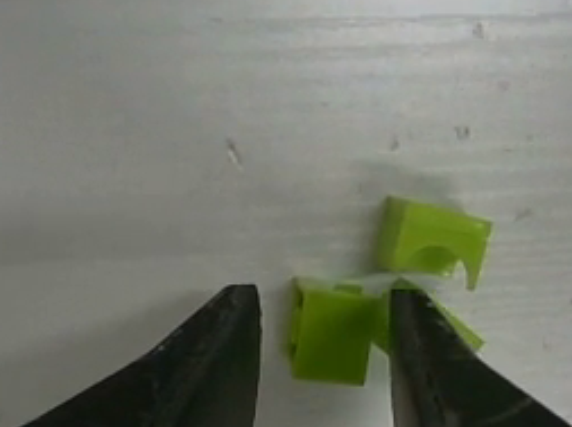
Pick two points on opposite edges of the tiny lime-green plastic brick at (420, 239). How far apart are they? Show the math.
True size ≈ 1.9 cm
Endpoints: (381, 231), (485, 254)
Size in the image = sqrt((485 - 381)^2 + (254 - 231)^2) = 107 px
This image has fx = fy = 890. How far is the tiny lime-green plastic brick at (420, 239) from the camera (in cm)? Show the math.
Depth = focal length * true size / size in the image = 890 * 1.9 / 107 = 15.8 cm
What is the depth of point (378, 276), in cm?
16.8
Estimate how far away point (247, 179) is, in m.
0.16
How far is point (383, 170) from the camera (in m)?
0.17
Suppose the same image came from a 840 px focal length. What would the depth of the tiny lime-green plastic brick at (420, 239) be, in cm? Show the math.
Depth = focal length * true size / size in the image = 840 * 1.9 / 107 = 14.9 cm
